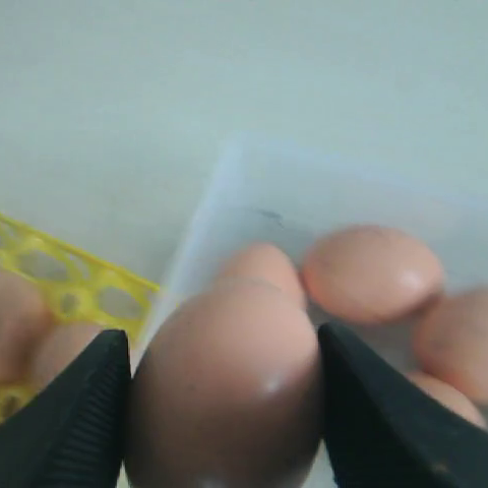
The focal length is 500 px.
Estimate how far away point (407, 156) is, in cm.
26.9
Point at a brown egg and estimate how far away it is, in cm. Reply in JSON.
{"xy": [227, 412], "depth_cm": 9.0}
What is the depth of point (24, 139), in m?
0.320
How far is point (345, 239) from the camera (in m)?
0.210
